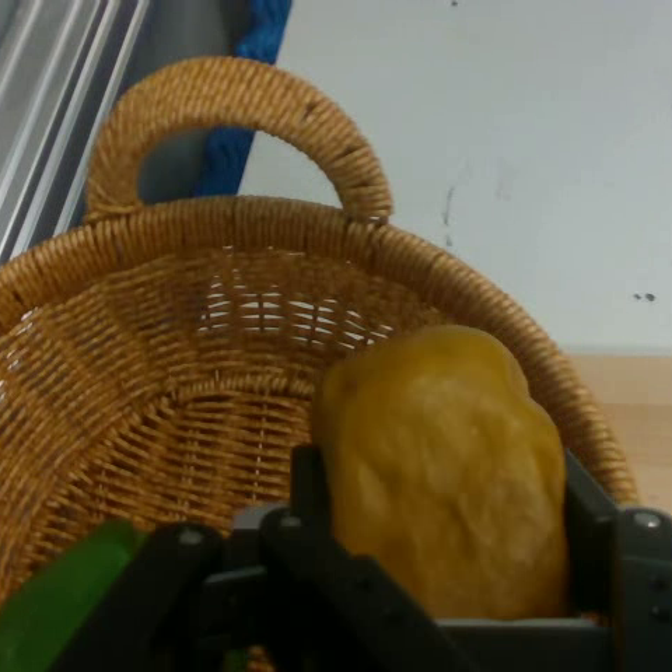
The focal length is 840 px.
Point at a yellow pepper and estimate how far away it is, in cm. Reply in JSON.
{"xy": [447, 471], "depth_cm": 14.7}
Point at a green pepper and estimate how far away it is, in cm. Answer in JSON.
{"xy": [53, 609], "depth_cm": 24.7}
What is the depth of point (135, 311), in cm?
33.5
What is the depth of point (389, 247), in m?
0.28
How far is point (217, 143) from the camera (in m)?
0.68
